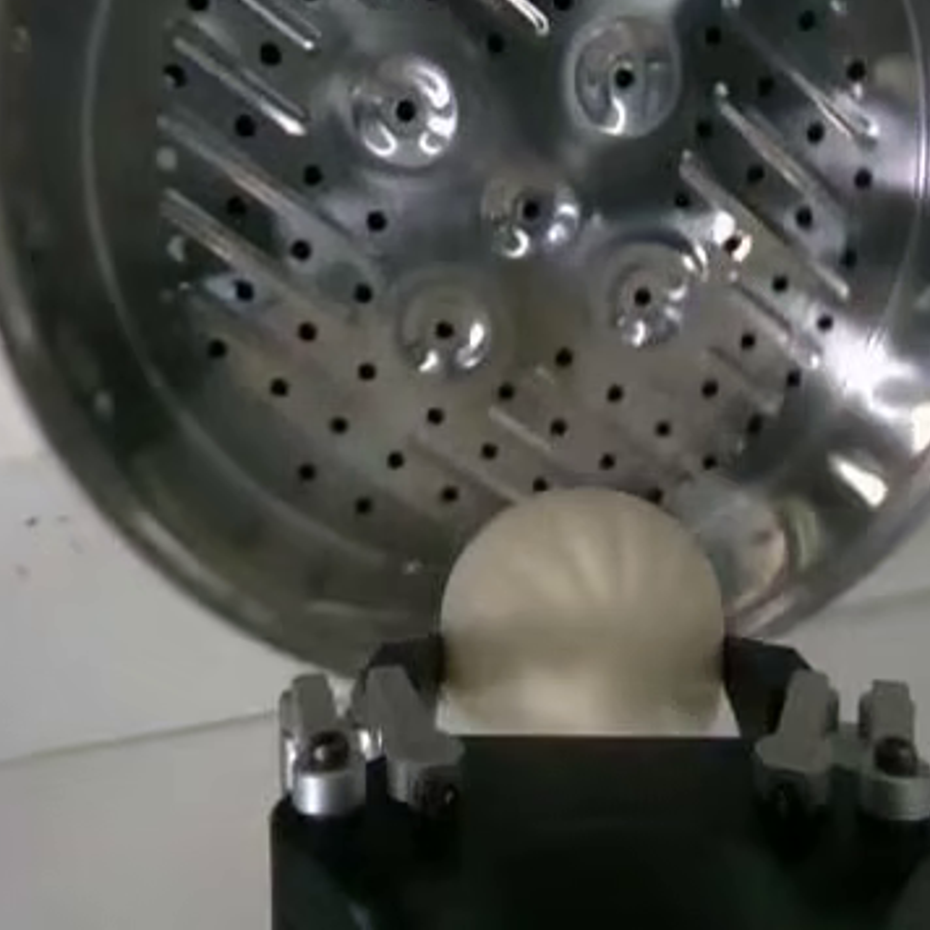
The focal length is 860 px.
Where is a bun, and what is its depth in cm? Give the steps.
Pixel: (581, 596)
Edge pixels: (440, 612), (724, 612)
Size in the image = 724 - 440 = 284 px
Physical size ≈ 7.7 cm
Depth = focal length × physical size / size in the image = 860 × 7.7 / 284 = 23.3 cm
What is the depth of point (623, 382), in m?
0.326
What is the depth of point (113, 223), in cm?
27.7
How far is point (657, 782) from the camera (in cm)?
15.0
